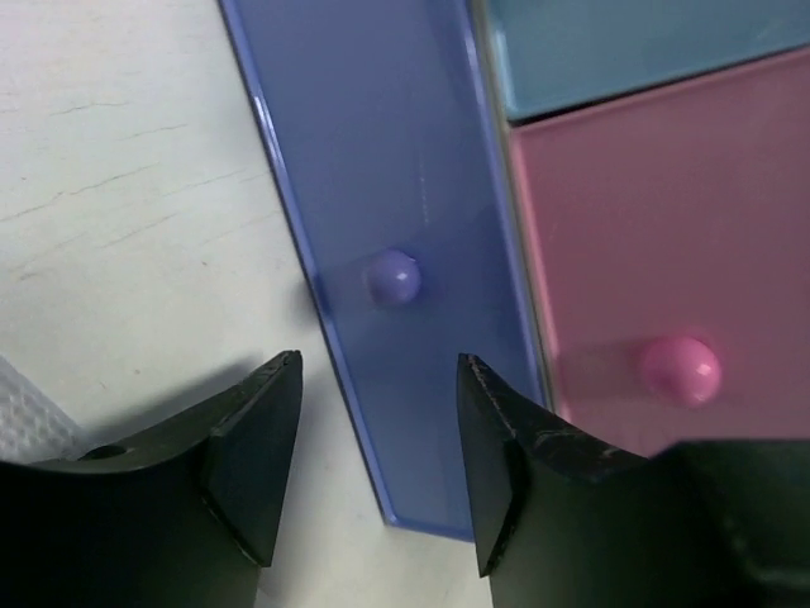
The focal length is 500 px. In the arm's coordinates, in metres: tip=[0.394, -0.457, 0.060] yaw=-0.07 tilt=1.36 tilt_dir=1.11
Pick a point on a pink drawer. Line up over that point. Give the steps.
Pink drawer: at (665, 196)
Where the gripper would land: (279, 371)
Offset right in the image: about 0.010 m
Offset up in the image: about 0.040 m
Image right, in the arm's axes = (cos(yaw), sin(yaw)) = (cos(-0.07), sin(-0.07)) = (0.998, -0.070)
Image up, in the arm's axes = (-sin(yaw), cos(yaw)) = (0.070, 0.998)
Move = offset right * image right + offset up * image up = 0.010 * (0.998, -0.070) + 0.040 * (0.070, 0.998) = (0.013, 0.039) m
New position = tip + move = (0.394, -0.457) + (0.013, 0.039) = (0.407, -0.418) m
Distance to move = sqrt(0.013^2 + 0.039^2) = 0.041 m
Lined up before the move (within 0.02 m)? 0.041 >= 0.02, so no
